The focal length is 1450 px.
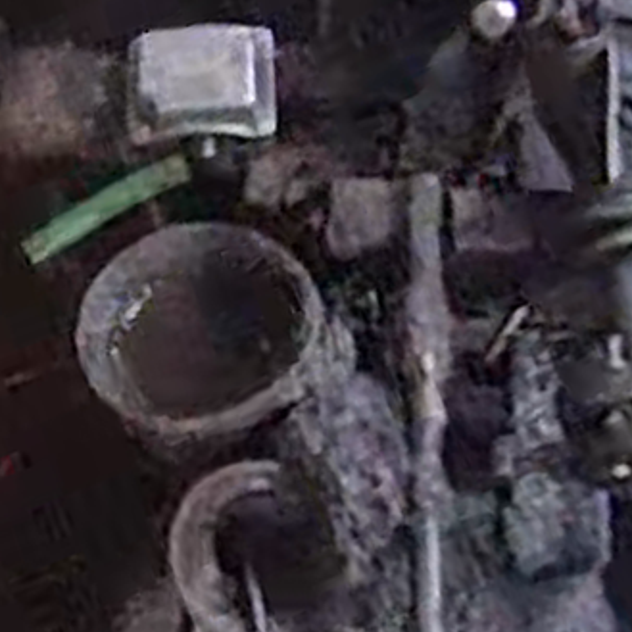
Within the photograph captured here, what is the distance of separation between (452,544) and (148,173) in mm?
526

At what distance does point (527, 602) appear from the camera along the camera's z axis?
4.098 feet

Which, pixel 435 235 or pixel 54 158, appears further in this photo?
pixel 54 158

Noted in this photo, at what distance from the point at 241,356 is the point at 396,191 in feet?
0.403

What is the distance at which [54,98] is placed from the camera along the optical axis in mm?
1435

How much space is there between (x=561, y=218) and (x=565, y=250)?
0.059 feet

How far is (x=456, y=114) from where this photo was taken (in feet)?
2.535

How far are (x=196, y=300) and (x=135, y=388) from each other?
0.188 ft

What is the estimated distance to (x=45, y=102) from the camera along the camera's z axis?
1.435 m

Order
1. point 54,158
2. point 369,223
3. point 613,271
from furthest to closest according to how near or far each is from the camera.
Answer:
point 54,158
point 369,223
point 613,271

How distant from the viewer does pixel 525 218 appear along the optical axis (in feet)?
2.444

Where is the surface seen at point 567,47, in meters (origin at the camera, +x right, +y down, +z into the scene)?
(0.124, -0.134, 0.727)

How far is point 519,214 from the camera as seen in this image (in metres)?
0.747

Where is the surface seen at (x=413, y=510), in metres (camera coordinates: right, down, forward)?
(0.045, 0.091, 0.707)

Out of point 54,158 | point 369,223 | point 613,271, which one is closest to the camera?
point 613,271

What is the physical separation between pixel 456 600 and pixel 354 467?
569mm

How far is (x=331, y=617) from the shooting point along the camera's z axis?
736mm

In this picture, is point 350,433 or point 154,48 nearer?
point 350,433

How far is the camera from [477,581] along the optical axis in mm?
1259

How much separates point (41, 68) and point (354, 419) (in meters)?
0.835

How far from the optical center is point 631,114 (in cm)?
72.2

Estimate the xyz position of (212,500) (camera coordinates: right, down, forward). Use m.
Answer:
(-0.053, 0.093, 0.738)
